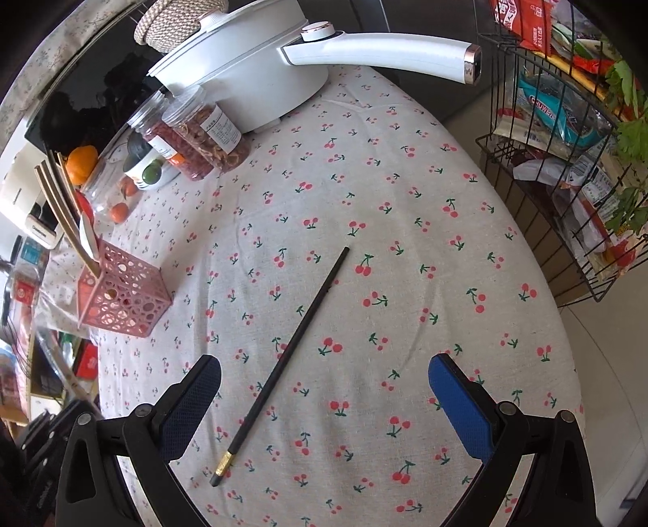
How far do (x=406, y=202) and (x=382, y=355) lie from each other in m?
0.122

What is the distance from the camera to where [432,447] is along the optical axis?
12.5 cm

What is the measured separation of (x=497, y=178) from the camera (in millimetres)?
298

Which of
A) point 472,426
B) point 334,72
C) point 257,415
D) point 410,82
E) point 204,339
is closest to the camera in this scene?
point 472,426

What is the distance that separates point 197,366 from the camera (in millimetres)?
91

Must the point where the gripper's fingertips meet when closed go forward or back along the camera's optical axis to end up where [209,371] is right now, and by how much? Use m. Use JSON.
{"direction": "back", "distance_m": 0.034}

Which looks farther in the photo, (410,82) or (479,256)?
(410,82)

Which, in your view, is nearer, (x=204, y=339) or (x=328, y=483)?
(x=328, y=483)

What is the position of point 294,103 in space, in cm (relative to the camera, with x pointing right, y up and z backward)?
(-4.2, 23.6, -26.0)

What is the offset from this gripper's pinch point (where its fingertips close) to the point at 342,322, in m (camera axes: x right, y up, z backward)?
(0.011, 0.010, -0.048)

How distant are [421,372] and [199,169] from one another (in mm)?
354

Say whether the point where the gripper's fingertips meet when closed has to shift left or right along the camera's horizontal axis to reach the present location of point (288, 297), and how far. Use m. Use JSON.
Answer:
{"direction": "left", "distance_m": 0.031}

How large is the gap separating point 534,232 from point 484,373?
29.0 cm

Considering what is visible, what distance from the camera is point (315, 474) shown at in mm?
143

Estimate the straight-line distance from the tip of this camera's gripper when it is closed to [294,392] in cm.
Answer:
6.5

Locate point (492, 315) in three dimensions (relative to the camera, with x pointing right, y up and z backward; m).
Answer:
(0.111, -0.020, -0.139)

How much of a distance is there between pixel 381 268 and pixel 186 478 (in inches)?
11.12

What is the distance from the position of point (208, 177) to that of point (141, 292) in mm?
184

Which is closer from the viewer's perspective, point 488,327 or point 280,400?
point 488,327

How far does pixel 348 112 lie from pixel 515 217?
30.1 cm

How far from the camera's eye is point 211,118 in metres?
0.212

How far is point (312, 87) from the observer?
0.256 m

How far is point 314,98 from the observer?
11.09 inches

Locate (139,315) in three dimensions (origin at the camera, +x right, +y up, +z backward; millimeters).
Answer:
(-208, -33, -221)

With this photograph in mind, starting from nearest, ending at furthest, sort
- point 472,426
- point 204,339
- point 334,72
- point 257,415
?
1. point 472,426
2. point 257,415
3. point 204,339
4. point 334,72

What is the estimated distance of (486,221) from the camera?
0.525 ft

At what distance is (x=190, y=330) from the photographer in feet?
0.732
